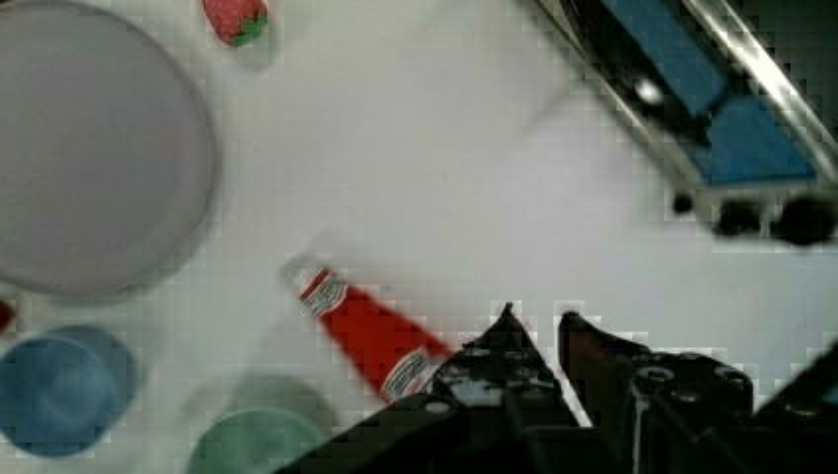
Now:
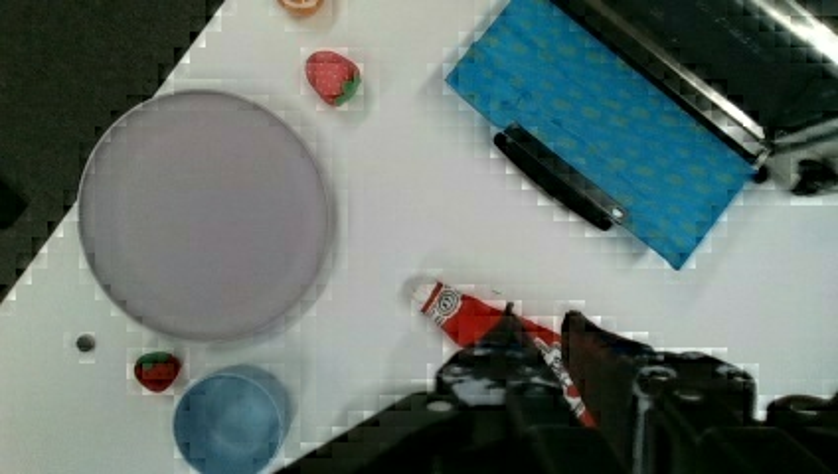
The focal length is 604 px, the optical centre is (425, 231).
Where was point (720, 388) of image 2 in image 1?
on the gripper
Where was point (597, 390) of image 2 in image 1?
on the gripper
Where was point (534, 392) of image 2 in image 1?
on the gripper
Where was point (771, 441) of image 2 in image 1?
on the gripper
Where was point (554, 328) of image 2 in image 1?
hidden
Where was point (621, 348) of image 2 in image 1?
on the gripper
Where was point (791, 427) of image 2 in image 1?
on the gripper
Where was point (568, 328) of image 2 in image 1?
on the gripper
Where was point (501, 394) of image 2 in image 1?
on the gripper
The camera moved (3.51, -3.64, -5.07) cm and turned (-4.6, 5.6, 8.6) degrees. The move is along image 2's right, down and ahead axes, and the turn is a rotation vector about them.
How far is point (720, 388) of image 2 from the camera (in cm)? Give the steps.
Same point in image 1: it moves with the camera, so can't triangulate
Depth ≈ 11.7 cm
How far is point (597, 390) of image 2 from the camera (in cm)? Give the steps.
Same point in image 1: it moves with the camera, so can't triangulate
Depth ≈ 14.1 cm
